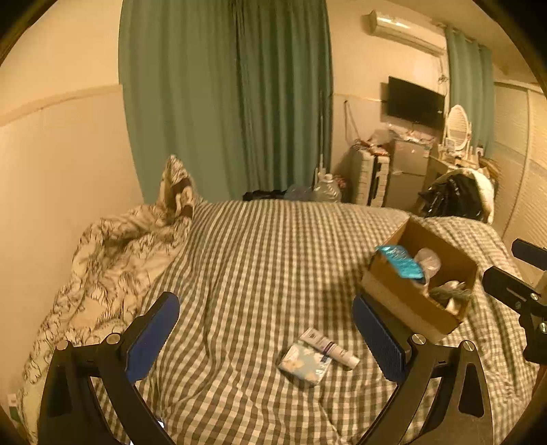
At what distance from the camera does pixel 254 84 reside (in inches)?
68.73

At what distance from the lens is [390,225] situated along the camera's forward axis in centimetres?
55.9

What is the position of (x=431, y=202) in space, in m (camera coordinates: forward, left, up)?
(1.112, -1.156, 0.220)

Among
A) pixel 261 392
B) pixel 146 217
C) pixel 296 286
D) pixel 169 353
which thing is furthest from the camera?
pixel 146 217

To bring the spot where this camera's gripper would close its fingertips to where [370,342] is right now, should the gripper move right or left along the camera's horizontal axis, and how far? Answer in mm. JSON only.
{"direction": "right", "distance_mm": 50}

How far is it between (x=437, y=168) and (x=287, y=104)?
5.433 feet

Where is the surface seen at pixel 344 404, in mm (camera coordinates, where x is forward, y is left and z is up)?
(234, -125, -267)

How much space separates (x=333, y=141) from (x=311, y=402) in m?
2.175

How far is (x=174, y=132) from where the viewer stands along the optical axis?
0.908 m

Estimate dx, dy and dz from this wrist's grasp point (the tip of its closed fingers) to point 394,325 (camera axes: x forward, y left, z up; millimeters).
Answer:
(-56, -58, -6)

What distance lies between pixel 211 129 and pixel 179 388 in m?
1.377

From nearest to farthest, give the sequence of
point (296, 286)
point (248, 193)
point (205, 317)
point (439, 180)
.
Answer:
point (205, 317), point (296, 286), point (439, 180), point (248, 193)

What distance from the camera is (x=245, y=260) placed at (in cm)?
49.0

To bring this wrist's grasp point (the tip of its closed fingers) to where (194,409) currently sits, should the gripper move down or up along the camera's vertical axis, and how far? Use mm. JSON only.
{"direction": "down", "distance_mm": 184}

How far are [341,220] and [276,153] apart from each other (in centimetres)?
175.3

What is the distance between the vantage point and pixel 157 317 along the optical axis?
83 millimetres

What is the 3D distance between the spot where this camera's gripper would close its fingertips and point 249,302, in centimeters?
29.3

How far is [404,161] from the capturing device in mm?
1510

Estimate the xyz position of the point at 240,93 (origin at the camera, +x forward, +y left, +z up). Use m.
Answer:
(1.769, 0.245, 1.411)

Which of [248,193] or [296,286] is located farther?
[248,193]

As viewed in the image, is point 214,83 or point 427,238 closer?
point 427,238

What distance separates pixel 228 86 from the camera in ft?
4.871

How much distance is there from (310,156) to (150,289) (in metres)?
2.090

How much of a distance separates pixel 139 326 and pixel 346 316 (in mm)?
379

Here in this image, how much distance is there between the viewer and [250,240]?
21.61 inches

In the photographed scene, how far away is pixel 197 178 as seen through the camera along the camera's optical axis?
3.932ft

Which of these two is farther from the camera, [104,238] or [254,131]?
[254,131]
